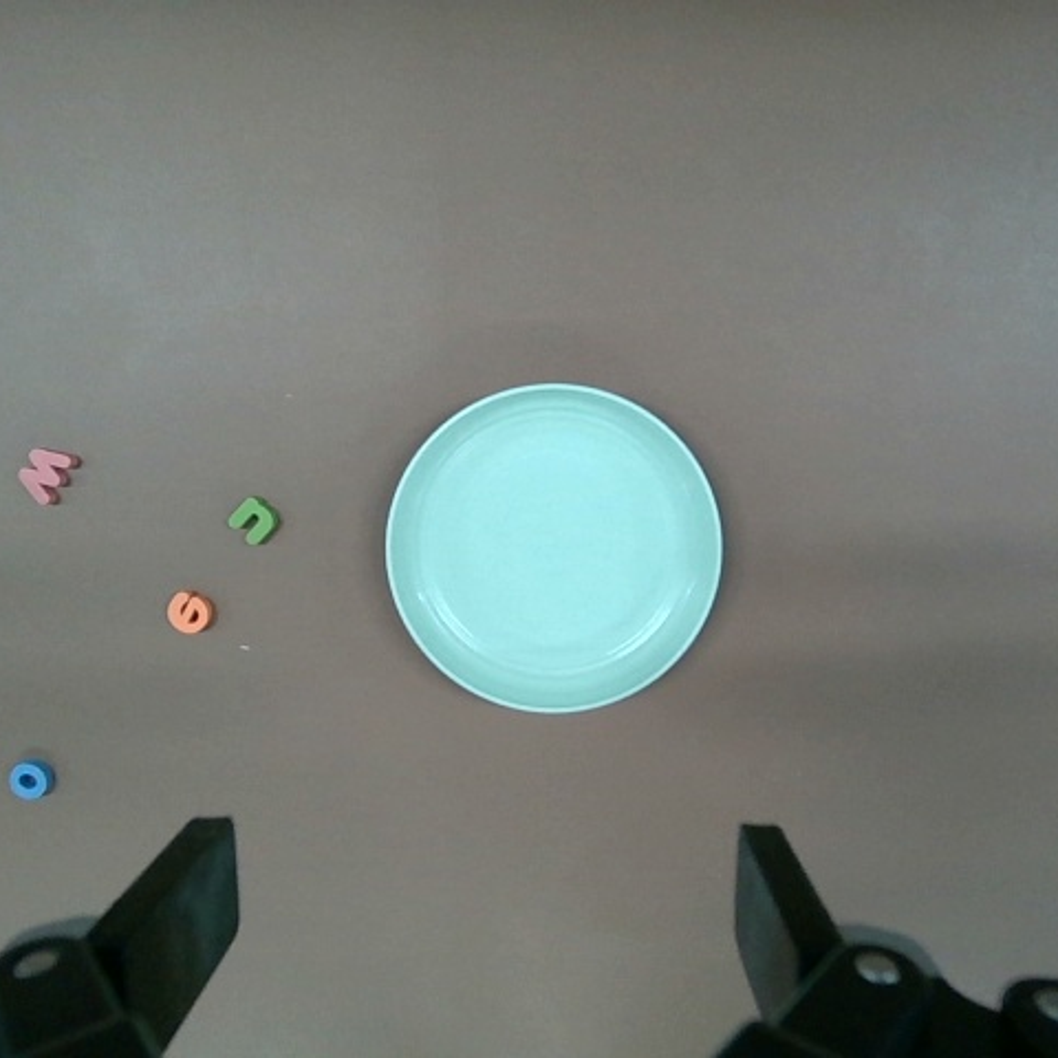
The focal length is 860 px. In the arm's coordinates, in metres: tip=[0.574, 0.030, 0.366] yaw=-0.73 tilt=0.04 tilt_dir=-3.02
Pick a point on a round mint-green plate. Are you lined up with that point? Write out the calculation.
Round mint-green plate: pixel (552, 523)
Where the gripper would land: (542, 542)
Gap right in the image ≈ 0.006 m
Gap up in the image ≈ 0.012 m
Image right, in the arm's axes = (cos(yaw), sin(yaw)) = (cos(-0.73), sin(-0.73)) = (0.745, -0.667)
Image up, in the arm's axes = (-sin(yaw), cos(yaw)) = (0.667, 0.745)
Move = gap right × image right + gap up × image up = 0.006 × (0.745, -0.667) + 0.012 × (0.667, 0.745) = (0.012, 0.005) m
Target = tip + move = (0.574, 0.030) + (0.012, 0.005) = (0.586, 0.035) m
Distance to move = √(0.012² + 0.005²) = 0.013 m
Lined up (within 0.02 m)? 0.013 < 0.02, so yes
